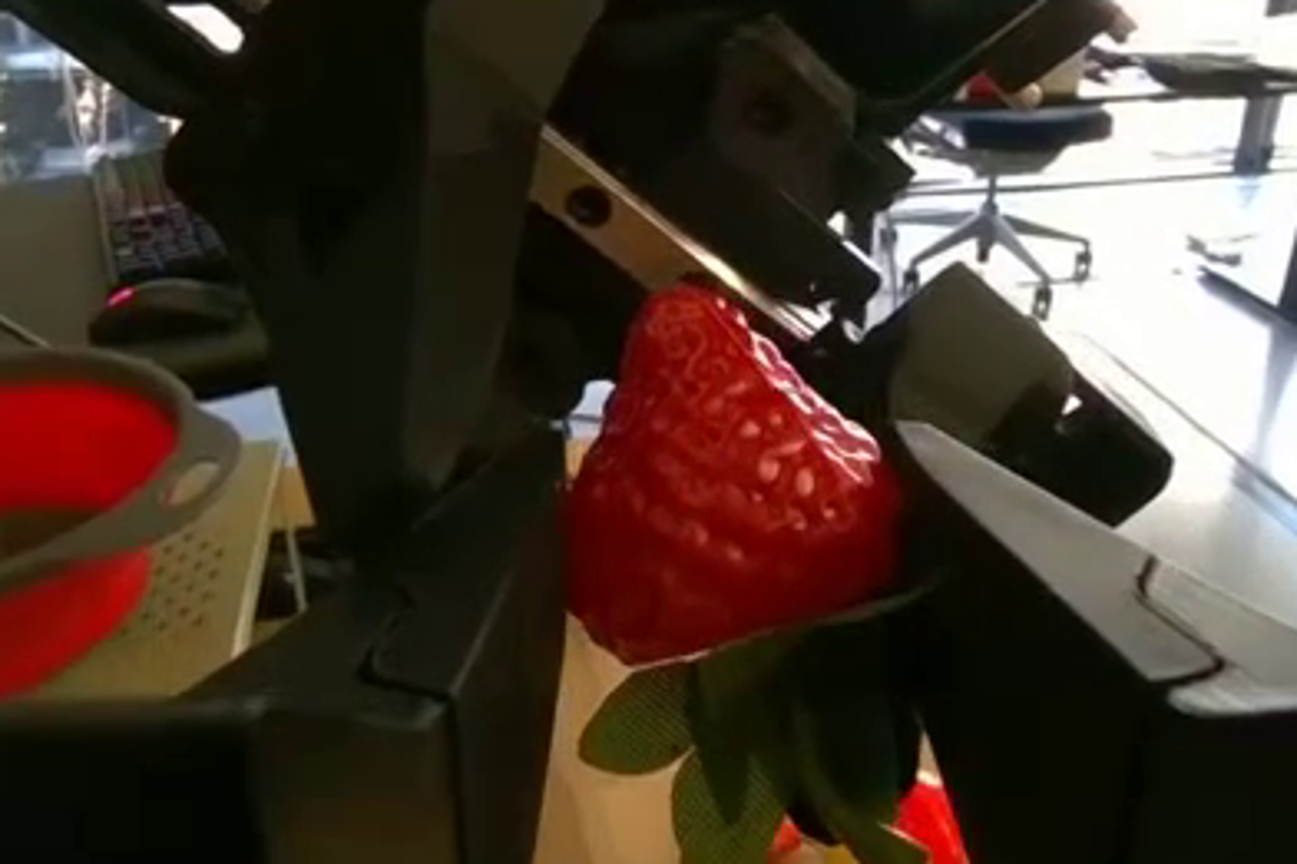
How much jaw opening does the red strawberry at pixel (736,498) require?
Answer:
roughly 2.8 cm
